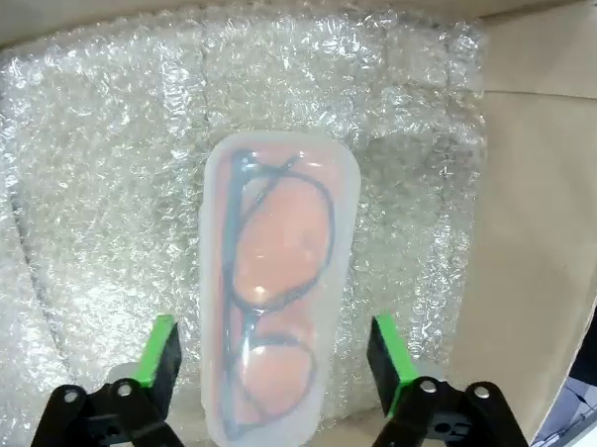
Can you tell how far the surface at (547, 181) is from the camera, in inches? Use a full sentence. From the viewpoint of this photo, the surface at (547, 181) is 4.8 inches away.
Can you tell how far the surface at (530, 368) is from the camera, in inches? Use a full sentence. From the viewpoint of this photo, the surface at (530, 368) is 5.3 inches away.
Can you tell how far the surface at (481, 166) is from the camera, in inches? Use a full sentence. From the viewpoint of this photo, the surface at (481, 166) is 6.3 inches away.
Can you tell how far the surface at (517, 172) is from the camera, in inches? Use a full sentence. From the viewpoint of this photo, the surface at (517, 172) is 5.5 inches away.
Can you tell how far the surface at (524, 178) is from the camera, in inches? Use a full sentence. From the viewpoint of this photo, the surface at (524, 178) is 5.3 inches away.
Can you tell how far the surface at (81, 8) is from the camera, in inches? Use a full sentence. From the viewpoint of this photo, the surface at (81, 8) is 3.8 inches away.
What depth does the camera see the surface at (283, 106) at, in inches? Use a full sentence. The surface at (283, 106) has a depth from the camera of 5.7 inches.
